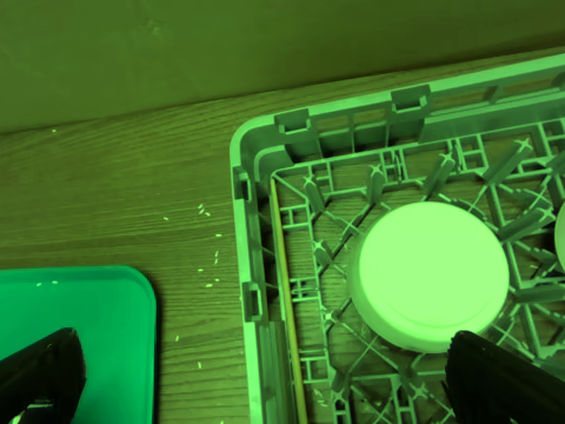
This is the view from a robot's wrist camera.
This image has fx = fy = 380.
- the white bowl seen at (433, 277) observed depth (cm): 27
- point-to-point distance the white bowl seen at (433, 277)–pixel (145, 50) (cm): 33
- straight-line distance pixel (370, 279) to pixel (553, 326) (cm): 17
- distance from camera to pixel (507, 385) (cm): 7
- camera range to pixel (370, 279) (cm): 28
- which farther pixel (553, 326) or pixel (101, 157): pixel (101, 157)
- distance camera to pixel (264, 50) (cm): 38
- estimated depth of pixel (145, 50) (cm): 37
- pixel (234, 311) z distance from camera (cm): 38
